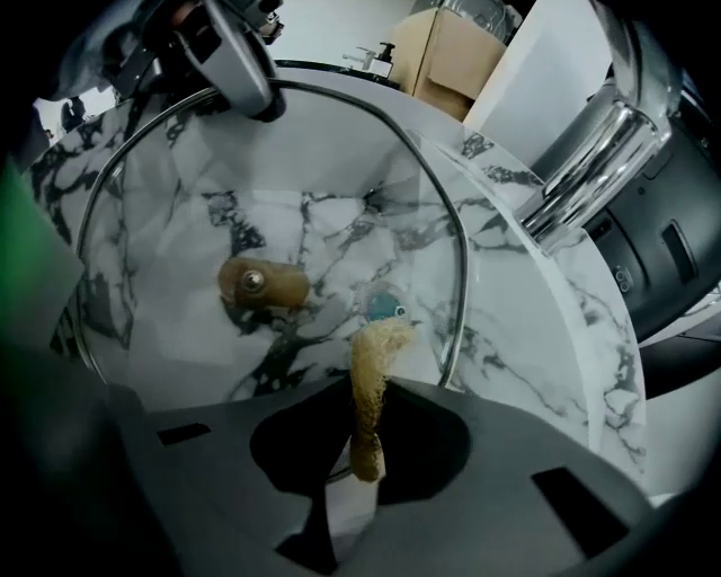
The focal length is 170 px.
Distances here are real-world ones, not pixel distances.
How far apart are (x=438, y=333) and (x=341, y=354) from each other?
101 millimetres

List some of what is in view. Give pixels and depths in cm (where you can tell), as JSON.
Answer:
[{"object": "teal drain", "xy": [383, 303], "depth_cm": 18.6}, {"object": "brown knob", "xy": [260, 282]}, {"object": "tan sponge", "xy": [368, 388]}]

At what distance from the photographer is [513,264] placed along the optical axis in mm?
94

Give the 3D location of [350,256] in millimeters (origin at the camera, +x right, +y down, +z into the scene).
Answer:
(-16, -44, 203)

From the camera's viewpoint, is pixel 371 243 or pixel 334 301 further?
pixel 371 243

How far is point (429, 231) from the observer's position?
0.560 ft

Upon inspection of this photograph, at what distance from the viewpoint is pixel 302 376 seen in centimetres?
12.7

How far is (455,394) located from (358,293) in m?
0.134

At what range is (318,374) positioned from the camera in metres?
0.132

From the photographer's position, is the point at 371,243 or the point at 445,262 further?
the point at 371,243

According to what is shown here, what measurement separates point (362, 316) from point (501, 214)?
0.148m

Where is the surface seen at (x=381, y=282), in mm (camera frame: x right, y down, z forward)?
(20, -12, 199)

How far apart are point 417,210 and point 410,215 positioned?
0.047 ft

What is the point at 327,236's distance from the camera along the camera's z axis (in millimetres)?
206

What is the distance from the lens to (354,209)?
253mm

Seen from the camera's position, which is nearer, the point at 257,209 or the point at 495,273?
the point at 495,273

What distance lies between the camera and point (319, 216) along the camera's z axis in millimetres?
219

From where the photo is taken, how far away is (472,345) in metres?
0.129
